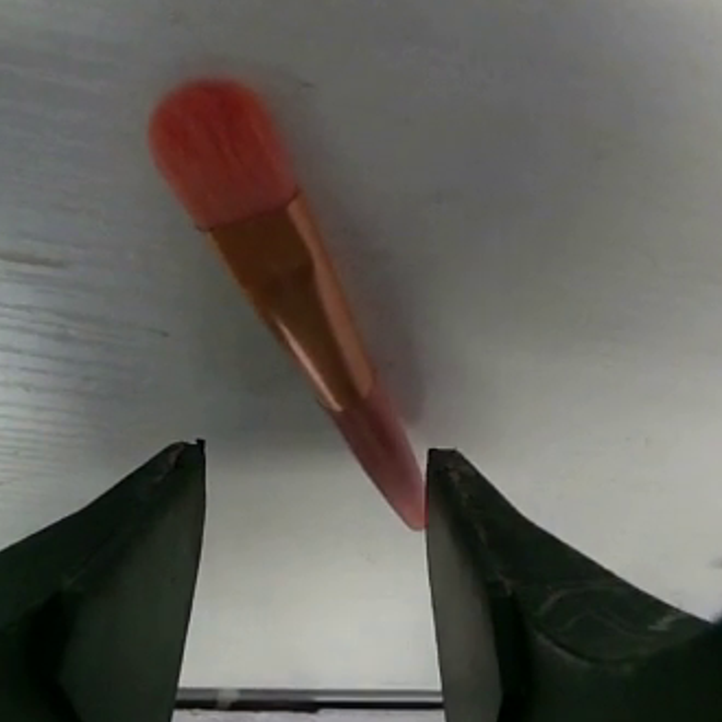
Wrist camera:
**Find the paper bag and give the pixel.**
not in frame

